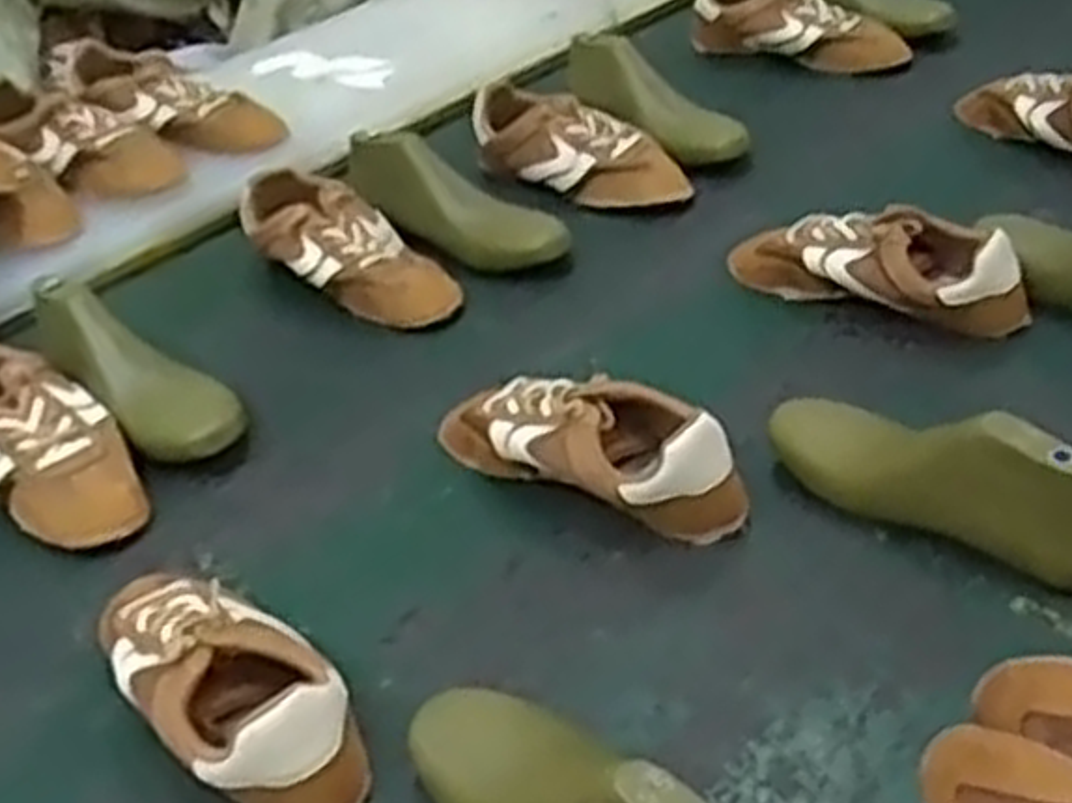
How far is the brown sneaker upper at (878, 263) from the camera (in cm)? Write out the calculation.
Edge pixels: (727, 254), (1030, 314)
True span ≈ 22.3 cm
Span in pixels = √((1030 - 727)² + (314 - 254)²) = 309 px
Focal length ≈ 1400 px
Distance = focal length · true span / span in pixels = 1400 · 22.3 / 309 = 101.0 cm
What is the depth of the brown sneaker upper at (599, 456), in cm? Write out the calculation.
Edge pixels: (452, 409), (750, 510)
True span ≈ 19.6 cm
Span in pixels = √((750 - 452)² + (510 - 409)²) = 315 px
Distance = focal length · true span / span in pixels = 1400 · 19.6 / 315 = 87.1 cm
